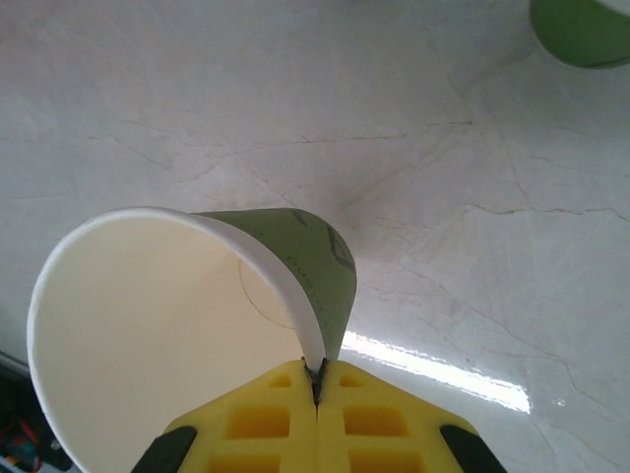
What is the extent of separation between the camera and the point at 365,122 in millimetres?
233

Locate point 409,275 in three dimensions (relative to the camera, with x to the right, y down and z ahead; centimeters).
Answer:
(6.0, 2.3, 23.6)

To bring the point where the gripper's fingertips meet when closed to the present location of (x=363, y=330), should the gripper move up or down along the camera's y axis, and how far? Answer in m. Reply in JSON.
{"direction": "down", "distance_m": 0.025}

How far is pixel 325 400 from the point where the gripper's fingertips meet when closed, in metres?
0.023

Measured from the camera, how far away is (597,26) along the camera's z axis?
130mm

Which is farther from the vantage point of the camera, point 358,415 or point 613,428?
point 613,428

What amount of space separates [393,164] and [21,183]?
1.090 feet

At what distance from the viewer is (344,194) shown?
0.800 ft

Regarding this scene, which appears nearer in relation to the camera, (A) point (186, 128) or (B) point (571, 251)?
(B) point (571, 251)

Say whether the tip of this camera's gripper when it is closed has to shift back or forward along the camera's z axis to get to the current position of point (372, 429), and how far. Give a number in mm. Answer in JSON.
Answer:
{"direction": "back", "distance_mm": 22}

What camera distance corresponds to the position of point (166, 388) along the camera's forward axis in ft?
0.464

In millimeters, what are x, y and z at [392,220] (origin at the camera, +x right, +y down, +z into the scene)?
(50, -11, 235)

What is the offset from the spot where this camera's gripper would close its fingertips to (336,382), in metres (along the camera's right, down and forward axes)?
(0.004, -0.006, -0.015)

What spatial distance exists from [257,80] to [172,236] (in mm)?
161

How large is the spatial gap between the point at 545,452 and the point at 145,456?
24.9cm

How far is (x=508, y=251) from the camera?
21.5 centimetres

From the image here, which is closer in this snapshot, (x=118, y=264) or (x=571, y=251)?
(x=118, y=264)

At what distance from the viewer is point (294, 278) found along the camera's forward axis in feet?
0.312

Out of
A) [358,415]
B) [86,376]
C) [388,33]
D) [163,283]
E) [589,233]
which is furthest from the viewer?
[388,33]

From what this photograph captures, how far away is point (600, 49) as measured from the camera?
148 millimetres

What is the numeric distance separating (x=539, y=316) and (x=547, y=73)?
5.11 inches

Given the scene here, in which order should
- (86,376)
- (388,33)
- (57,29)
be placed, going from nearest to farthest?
(86,376), (388,33), (57,29)

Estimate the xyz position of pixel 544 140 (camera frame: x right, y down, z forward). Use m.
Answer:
(0.124, -0.051, 0.202)

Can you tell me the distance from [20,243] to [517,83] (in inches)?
16.55

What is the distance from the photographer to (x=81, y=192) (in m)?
0.322

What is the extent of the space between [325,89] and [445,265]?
130mm

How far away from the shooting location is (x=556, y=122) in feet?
0.654
